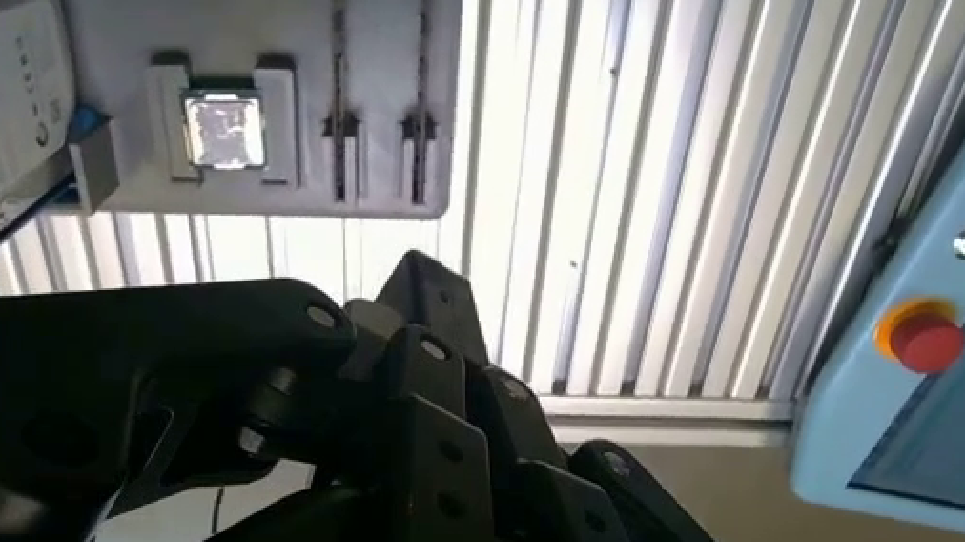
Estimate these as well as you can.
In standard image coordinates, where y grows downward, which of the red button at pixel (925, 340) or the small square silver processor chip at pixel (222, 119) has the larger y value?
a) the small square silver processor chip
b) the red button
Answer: b) the red button
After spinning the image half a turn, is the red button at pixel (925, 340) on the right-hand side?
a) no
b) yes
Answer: a) no
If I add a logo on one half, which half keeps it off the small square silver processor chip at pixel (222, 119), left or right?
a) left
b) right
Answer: b) right
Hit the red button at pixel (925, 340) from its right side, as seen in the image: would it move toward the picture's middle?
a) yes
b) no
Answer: a) yes
